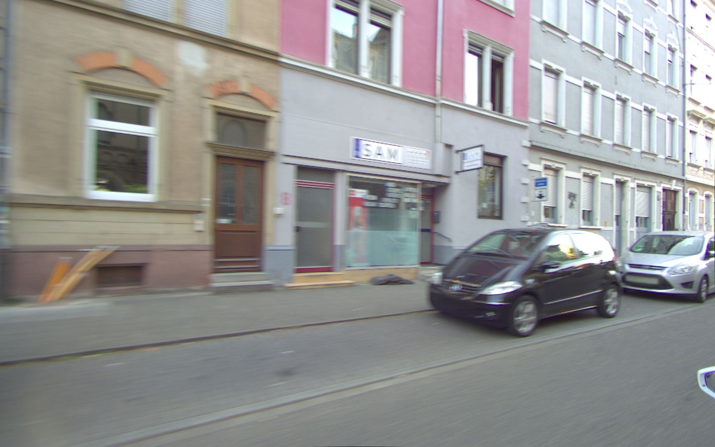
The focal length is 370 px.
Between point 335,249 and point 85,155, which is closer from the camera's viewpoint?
point 85,155

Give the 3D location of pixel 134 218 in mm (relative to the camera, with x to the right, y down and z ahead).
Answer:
(-4259, -137, 6908)

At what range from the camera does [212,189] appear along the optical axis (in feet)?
25.6

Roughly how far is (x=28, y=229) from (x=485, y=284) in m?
7.48

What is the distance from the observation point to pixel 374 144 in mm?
9666

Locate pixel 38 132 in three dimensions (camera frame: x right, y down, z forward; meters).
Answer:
(-5.44, -1.52, 6.19)

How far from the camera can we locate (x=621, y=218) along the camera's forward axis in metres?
16.9

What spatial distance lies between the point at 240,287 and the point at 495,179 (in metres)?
9.25

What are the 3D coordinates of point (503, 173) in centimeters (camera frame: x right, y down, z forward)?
(482, -169, 1232)

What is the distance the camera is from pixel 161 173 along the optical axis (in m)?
7.12

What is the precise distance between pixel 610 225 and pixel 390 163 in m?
12.0

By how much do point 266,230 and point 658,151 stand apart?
2067 cm

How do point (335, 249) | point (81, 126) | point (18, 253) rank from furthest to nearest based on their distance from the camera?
point (335, 249), point (81, 126), point (18, 253)

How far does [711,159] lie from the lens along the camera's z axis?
896 inches

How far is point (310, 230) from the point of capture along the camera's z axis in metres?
8.96

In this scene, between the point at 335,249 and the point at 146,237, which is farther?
the point at 335,249

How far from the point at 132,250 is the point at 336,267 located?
14.4ft

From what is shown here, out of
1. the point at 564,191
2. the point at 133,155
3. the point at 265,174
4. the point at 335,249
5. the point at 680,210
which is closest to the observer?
the point at 265,174

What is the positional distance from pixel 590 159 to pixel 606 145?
1627mm

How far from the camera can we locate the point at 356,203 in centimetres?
956

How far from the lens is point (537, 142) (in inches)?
519

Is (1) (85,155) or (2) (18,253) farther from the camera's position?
(1) (85,155)

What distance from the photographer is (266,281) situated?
768 cm
